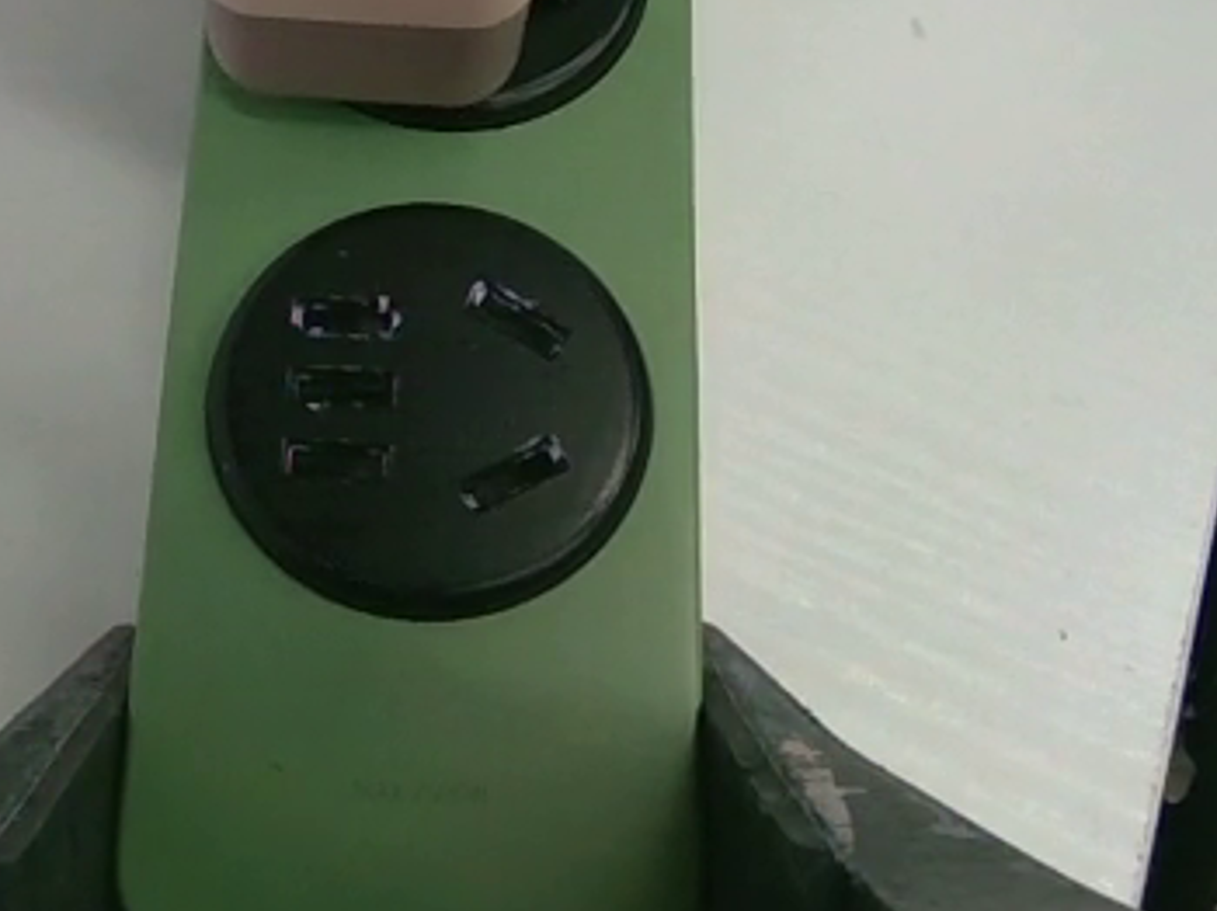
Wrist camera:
With an aperture of 6 cm, is the gripper wide enough for the socket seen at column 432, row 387?
Options: No | Yes
-> Yes
which way does the socket move in the image to get to the green power strip, up or down?
Options: up | down
-> down
Would moving the green power strip left or right bring it to the horizontal centre of the image?
Options: right | left
-> right
